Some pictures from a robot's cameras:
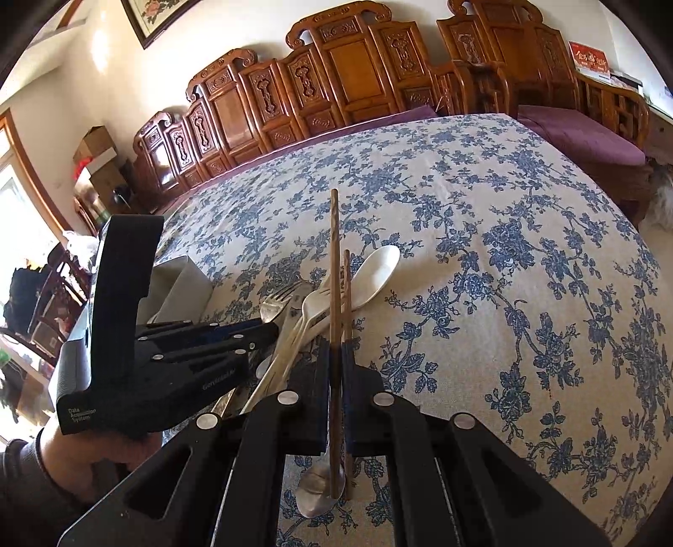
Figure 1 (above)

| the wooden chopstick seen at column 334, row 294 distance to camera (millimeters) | 142 |
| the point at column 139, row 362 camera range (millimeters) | 102 |
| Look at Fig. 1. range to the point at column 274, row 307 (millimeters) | 239 |
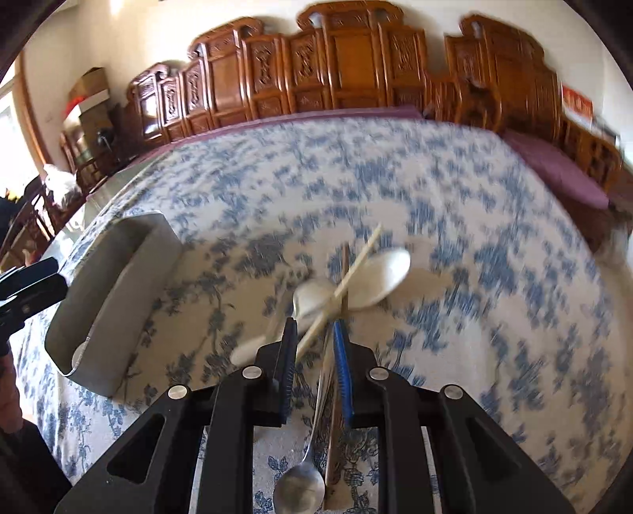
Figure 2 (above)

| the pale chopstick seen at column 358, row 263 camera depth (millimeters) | 195 |
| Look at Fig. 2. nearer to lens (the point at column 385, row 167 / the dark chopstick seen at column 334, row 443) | dark chopstick seen at column 334, row 443 |
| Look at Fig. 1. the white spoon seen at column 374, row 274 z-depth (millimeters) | 214 |
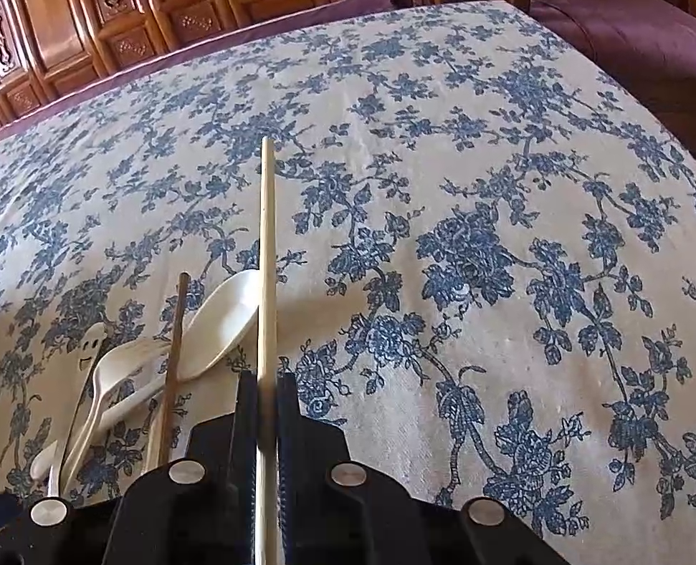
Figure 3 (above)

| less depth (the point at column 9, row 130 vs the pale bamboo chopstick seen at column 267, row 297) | pale bamboo chopstick seen at column 267, row 297 |
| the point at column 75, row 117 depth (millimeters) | 526 |
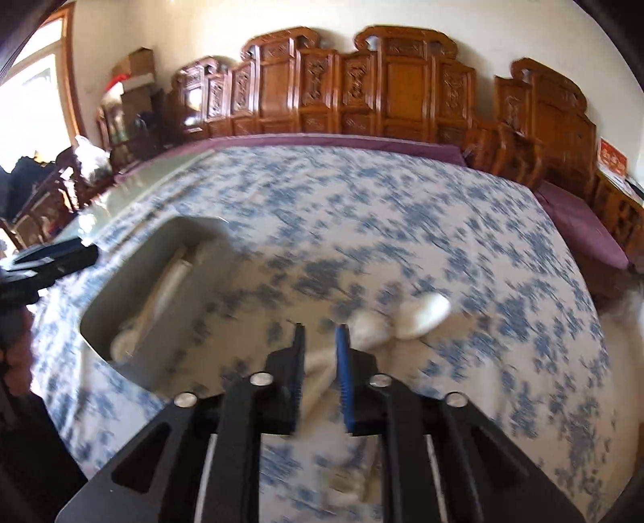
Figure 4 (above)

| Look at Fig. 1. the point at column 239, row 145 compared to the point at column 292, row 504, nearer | point at column 292, row 504 |
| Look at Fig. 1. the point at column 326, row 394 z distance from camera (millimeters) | 83 |
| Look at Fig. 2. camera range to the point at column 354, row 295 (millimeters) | 185 |
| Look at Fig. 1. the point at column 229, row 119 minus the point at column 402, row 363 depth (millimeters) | 985 |
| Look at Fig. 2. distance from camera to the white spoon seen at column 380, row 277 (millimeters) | 184 |
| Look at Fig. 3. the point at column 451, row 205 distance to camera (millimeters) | 244 |
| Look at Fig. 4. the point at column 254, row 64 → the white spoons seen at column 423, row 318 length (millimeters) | 1604 |
